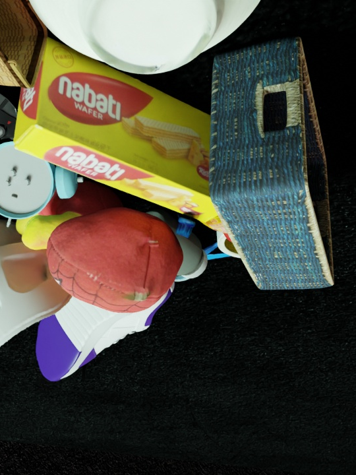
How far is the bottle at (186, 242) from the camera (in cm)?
74.5
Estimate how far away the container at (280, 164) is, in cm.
52.1
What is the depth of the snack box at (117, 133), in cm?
52.4
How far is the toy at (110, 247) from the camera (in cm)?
60.9
